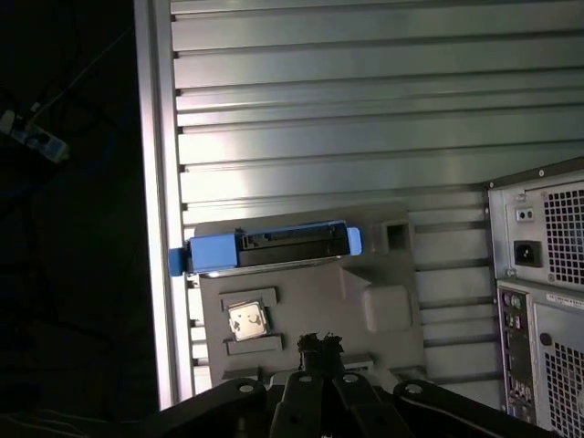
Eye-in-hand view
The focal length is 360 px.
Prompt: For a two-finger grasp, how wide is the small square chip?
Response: About 3.6 cm across.

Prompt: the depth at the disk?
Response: Close to 21.5 cm.

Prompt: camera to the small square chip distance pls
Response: Estimated at 34.6 cm.

